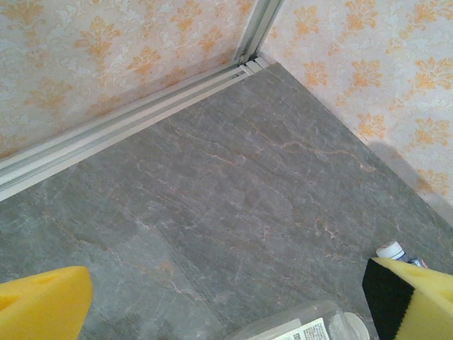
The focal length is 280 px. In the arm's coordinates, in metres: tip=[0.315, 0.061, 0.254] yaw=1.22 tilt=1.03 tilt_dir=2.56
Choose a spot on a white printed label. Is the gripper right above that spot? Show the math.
White printed label: at (316, 325)
Going straight down, the gripper lands at: (149, 314)
Error right in the picture ≈ 0.167 m
Error up in the picture ≈ -0.010 m
Picture right, in the arm's axes = (cos(yaw), sin(yaw)) = (cos(1.22), sin(1.22)) = (0.344, 0.939)
Picture up, in the arm's axes = (-sin(yaw), cos(yaw)) = (-0.939, 0.344)
Move = error right × picture right + error up × picture up = 0.167 × (0.344, 0.939) + (-0.010) × (-0.939, 0.344) = (0.067, 0.153) m
Goal = tip + move = (0.315, 0.061) + (0.067, 0.153) = (0.382, 0.214) m
Distance to move = √(0.067² + 0.153²) = 0.167 m
Lined up (within 0.02 m)? 0.167 ≥ 0.02, so no
